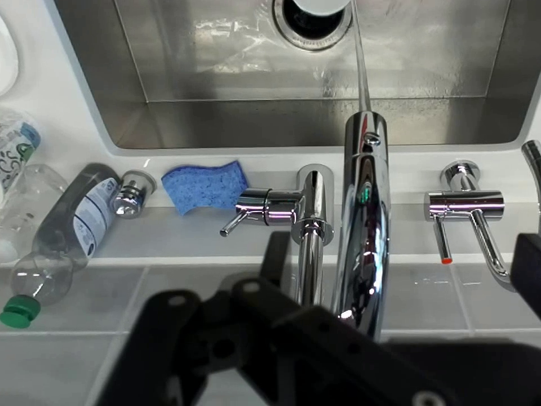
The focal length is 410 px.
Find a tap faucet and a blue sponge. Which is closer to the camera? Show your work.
Tap faucet: pixel (358, 294), depth ~ 21.0 cm
Blue sponge: pixel (200, 186), depth ~ 57.5 cm
Compare the depths: 21.0 < 57.5
Answer: tap faucet
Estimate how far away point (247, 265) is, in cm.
55.1
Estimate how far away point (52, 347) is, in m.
0.469
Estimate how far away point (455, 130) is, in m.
0.637
